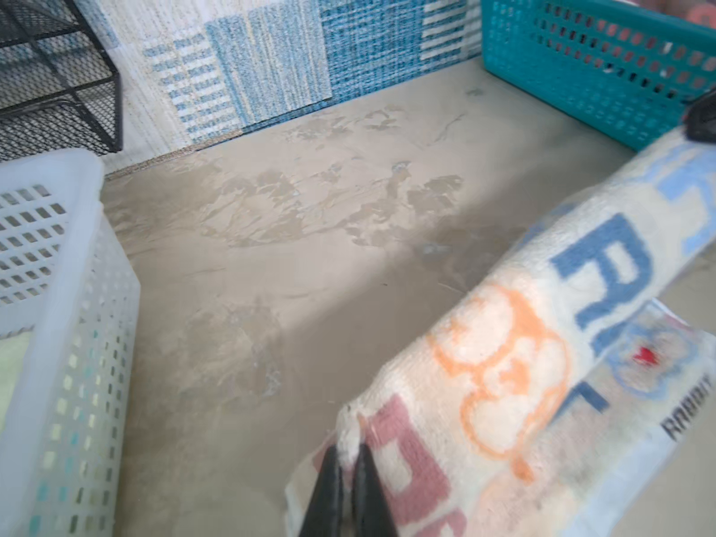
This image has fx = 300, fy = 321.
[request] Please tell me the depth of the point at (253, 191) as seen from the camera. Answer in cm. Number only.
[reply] 31.4
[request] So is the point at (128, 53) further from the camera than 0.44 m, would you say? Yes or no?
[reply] No
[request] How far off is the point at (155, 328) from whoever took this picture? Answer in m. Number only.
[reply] 0.239
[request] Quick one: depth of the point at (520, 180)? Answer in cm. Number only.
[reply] 29.5
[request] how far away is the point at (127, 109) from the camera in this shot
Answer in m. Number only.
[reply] 0.330
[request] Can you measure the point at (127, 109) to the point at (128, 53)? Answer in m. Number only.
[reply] 0.056
